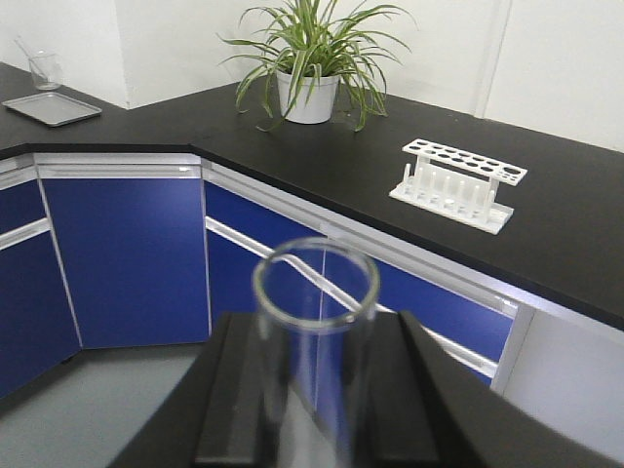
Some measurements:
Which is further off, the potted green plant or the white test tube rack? The potted green plant
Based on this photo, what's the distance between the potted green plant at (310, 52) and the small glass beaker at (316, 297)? 1134 millimeters
